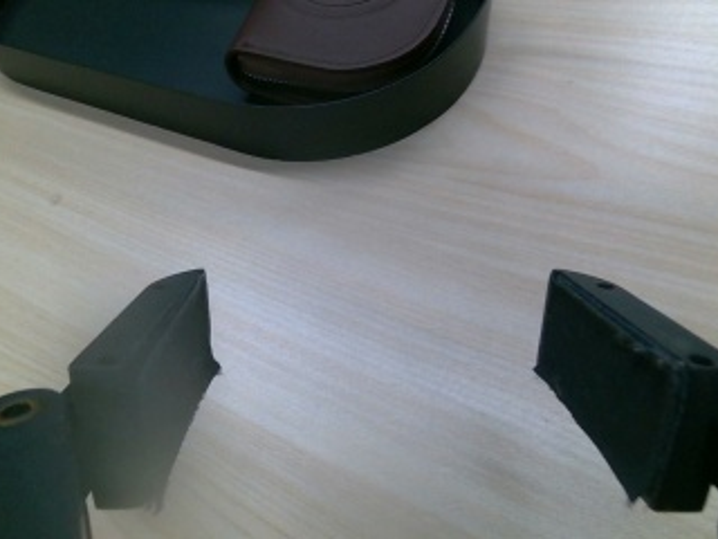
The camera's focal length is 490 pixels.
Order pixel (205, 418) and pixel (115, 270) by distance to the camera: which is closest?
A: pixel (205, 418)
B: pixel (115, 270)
A
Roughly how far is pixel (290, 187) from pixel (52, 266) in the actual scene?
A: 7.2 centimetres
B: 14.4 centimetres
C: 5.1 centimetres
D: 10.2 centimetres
D
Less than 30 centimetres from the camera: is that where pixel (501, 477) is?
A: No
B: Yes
B
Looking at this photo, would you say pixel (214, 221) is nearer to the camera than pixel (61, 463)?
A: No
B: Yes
A
